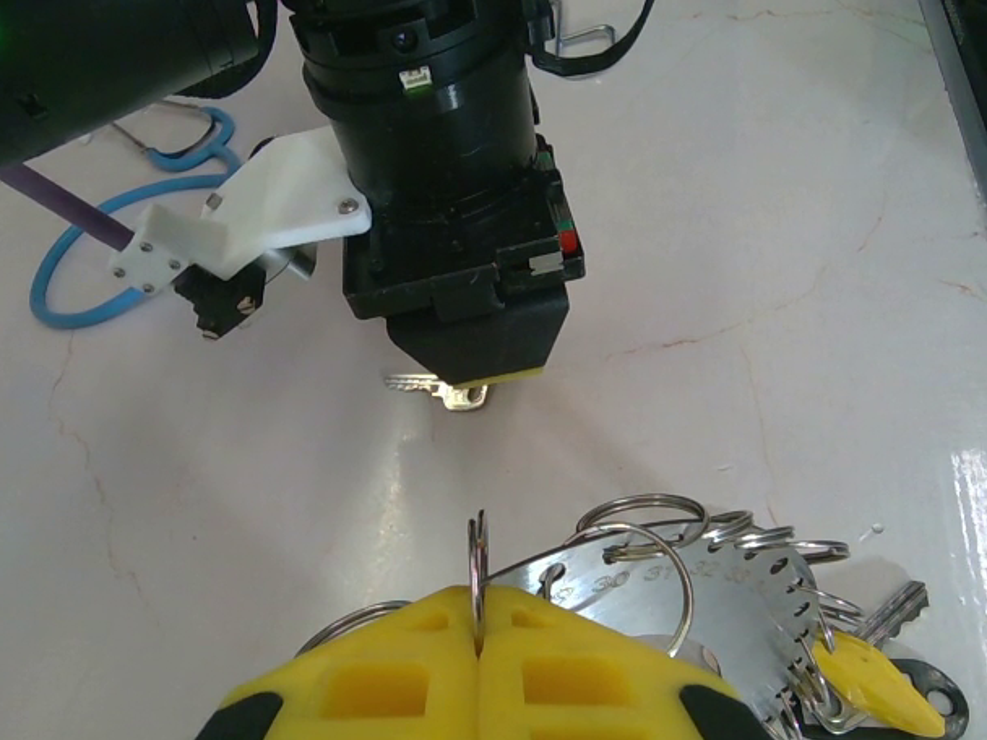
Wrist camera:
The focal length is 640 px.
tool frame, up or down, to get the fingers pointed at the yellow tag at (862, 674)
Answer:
Move the gripper down.
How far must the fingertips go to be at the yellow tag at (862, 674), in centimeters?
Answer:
My estimate: 12.8 cm.
